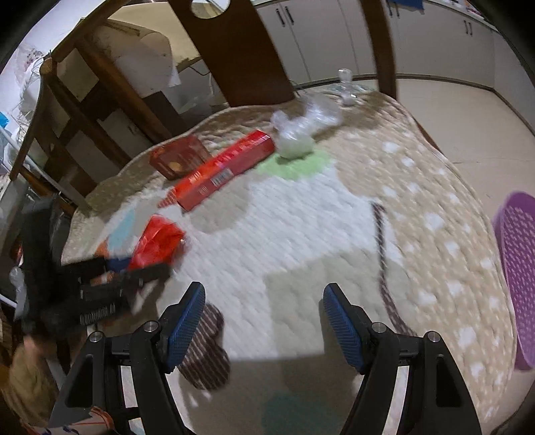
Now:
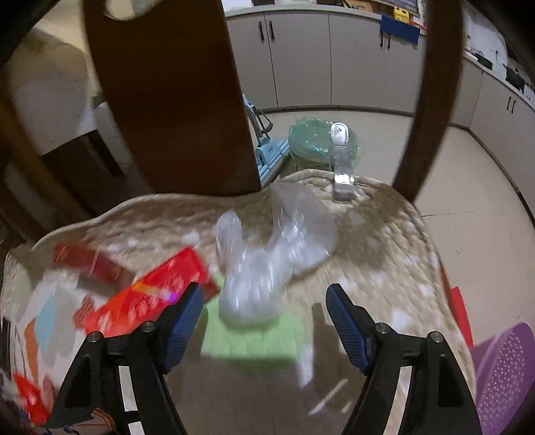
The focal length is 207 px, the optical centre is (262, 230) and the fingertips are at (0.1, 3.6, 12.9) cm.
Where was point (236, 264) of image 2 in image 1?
[285, 129]
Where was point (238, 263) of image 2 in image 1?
[286, 128]
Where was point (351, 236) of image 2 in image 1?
[353, 117]
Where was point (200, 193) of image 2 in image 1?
[259, 104]
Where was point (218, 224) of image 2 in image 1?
[272, 118]
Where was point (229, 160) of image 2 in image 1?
[274, 83]
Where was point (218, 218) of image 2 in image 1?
[272, 115]
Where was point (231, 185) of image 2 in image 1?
[277, 98]
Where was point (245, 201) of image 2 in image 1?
[286, 105]
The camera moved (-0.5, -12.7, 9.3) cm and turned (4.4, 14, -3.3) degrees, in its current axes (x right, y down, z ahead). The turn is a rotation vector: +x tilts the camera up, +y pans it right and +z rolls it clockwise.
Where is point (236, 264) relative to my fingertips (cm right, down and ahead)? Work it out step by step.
Match in image 1: (285, 129)
Lens distortion: too large to triangulate
Depth ≈ 14.3 cm
Right of the camera = (x − centre x) × depth / focal length = (236 − 262) × 14.3 / 207 = -1.8 cm
Down from the camera = (y − centre y) × depth / focal length = (264 − 230) × 14.3 / 207 = 2.3 cm
From the fingertips = (right, down, depth) − fingertips = (-1.8, 2.3, 14.3) − (0.1, 3.6, 12.9) = (-1.9, -1.3, 1.4) cm
Between the fingers? no
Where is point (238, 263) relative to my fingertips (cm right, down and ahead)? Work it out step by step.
Match in image 1: (286, 128)
Lens distortion: too large to triangulate
Depth ≈ 14.3 cm
Right of the camera = (x − centre x) × depth / focal length = (238 − 262) × 14.3 / 207 = -1.7 cm
Down from the camera = (y − centre y) × depth / focal length = (263 − 230) × 14.3 / 207 = 2.3 cm
From the fingertips = (right, down, depth) − fingertips = (-1.7, 2.3, 14.3) − (0.1, 3.6, 12.9) = (-1.8, -1.3, 1.4) cm
Between the fingers? no
